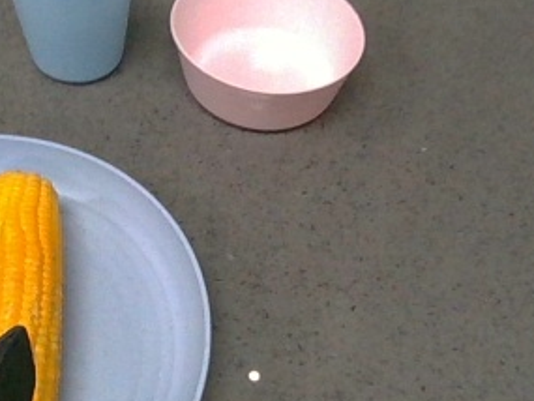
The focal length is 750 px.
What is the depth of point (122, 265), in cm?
37.1
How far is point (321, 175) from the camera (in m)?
0.439
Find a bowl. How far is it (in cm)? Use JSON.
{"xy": [268, 40], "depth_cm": 50.8}
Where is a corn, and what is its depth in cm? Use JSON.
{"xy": [6, 283], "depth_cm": 31.4}
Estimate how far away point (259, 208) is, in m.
0.417
